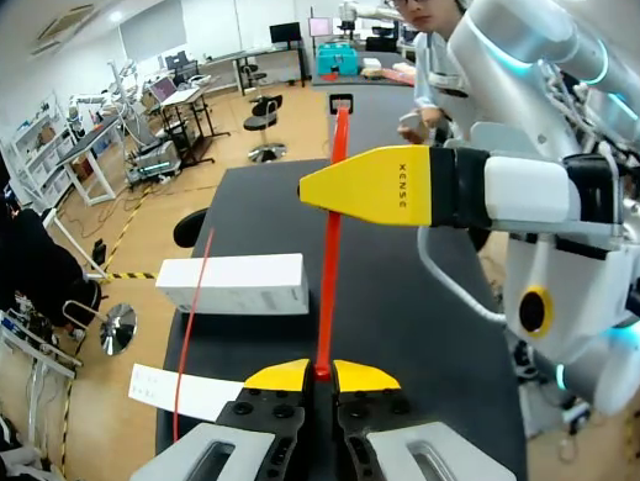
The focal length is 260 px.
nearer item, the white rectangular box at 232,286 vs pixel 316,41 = the white rectangular box at 232,286
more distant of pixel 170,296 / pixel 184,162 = pixel 184,162
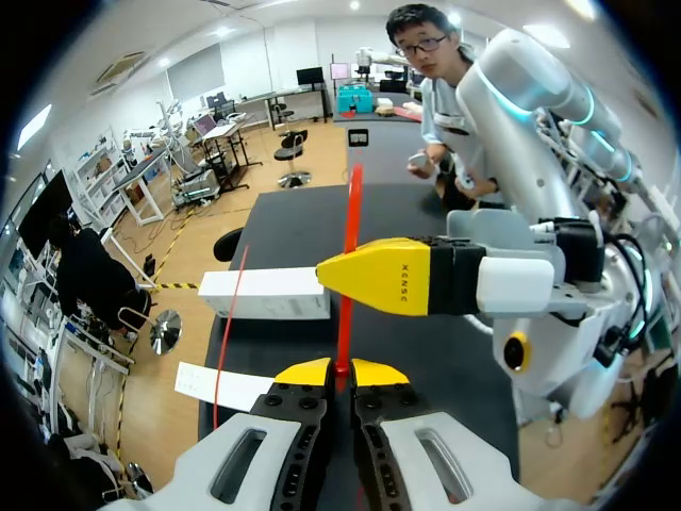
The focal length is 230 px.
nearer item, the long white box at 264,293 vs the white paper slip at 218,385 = the white paper slip
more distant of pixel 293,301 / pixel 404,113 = pixel 404,113
